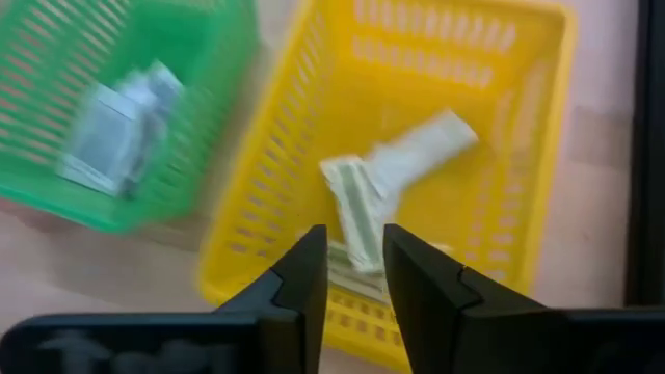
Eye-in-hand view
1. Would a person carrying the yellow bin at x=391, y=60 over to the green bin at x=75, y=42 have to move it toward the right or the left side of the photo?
left
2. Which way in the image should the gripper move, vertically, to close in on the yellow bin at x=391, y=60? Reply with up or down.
up
